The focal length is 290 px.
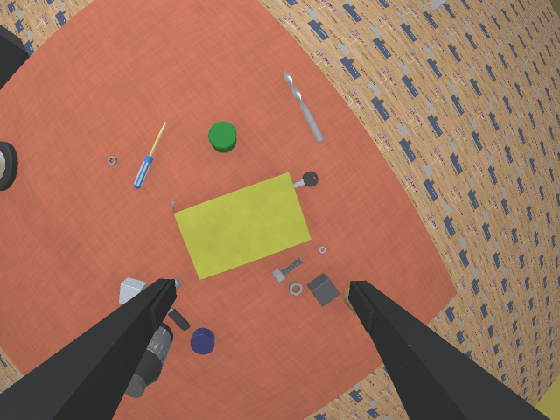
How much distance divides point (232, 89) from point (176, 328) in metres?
0.384

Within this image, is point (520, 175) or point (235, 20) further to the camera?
point (520, 175)

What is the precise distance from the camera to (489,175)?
1.590 m

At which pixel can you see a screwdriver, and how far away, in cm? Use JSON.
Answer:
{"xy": [147, 162], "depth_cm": 37.7}

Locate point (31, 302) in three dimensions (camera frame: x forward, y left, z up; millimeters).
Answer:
(366, 452, -171)

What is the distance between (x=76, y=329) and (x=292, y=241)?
40.9 centimetres

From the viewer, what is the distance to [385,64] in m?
1.416

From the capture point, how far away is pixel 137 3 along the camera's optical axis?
0.361m

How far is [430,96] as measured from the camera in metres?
1.475

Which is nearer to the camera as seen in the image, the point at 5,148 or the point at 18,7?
the point at 5,148

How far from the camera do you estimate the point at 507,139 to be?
1611 millimetres

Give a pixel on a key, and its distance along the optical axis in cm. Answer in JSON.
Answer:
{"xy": [308, 179], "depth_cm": 42.5}

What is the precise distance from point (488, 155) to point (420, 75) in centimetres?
73.2

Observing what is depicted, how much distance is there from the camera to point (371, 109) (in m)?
1.418

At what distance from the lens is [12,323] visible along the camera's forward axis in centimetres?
35.8

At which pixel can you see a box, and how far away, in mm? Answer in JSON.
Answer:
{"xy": [243, 226], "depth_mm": 395}

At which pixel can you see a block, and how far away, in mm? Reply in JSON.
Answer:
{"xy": [323, 289], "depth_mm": 410}

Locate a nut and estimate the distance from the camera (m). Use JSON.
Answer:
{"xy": [295, 291], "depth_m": 0.433}

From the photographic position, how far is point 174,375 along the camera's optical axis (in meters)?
0.418

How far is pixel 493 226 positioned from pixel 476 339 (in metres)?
0.882

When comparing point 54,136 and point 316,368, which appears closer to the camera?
point 54,136

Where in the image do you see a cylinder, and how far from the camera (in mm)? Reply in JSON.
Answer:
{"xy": [222, 136], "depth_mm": 362}

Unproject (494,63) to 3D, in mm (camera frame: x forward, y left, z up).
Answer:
(1562, -1660, 1108)
